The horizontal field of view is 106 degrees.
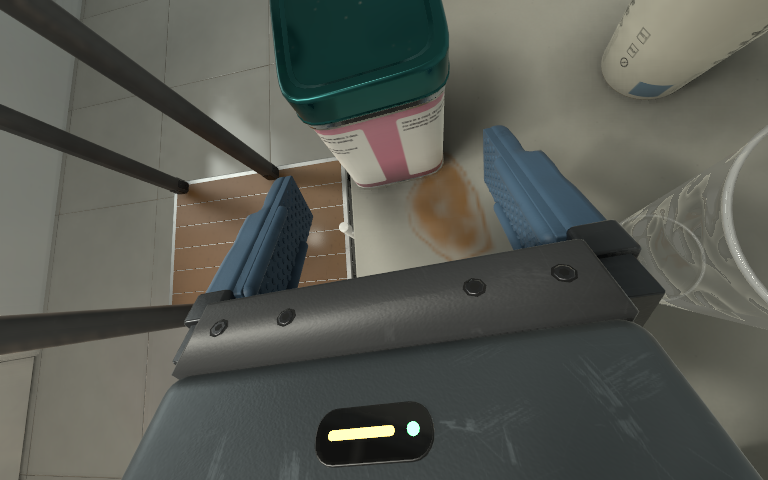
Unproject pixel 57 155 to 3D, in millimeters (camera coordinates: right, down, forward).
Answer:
(-1748, -453, 1551)

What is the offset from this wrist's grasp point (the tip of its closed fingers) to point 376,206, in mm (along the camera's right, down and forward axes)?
(-9, 6, 82)

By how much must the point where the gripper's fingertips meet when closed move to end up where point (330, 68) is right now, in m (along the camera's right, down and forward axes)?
(-0.026, -0.041, -0.025)

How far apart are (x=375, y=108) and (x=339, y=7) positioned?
0.046 metres

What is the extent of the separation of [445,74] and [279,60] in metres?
0.074

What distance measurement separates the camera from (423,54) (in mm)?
116

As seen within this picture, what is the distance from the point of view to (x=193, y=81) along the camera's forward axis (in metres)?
1.485

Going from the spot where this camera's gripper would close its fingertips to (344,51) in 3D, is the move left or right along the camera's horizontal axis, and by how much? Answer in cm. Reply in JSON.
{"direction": "left", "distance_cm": 2.0}

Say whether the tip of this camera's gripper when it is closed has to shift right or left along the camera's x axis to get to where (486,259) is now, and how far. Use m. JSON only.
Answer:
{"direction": "right", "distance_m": 0.021}

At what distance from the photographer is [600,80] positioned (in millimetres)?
216

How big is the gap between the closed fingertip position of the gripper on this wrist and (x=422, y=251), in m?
0.085

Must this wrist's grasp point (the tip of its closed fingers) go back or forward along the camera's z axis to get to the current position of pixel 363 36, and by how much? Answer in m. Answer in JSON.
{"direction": "back", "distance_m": 0.026}

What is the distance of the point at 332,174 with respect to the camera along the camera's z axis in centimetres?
109.9

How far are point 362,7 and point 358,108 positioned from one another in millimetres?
42

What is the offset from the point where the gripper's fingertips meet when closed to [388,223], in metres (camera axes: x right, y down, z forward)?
(0.001, 0.020, 0.078)

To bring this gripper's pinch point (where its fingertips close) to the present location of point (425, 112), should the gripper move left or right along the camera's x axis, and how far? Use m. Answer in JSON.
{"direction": "right", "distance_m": 0.018}

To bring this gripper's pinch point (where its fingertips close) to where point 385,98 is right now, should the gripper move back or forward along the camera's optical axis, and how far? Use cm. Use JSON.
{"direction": "back", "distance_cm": 2.2}

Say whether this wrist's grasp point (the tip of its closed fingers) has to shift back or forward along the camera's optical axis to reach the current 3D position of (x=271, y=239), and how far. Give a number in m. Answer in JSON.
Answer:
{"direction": "back", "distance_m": 0.037}

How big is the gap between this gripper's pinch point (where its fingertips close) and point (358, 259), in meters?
0.094

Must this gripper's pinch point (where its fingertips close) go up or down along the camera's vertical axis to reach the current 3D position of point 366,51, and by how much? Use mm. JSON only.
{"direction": "up", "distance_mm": 47}
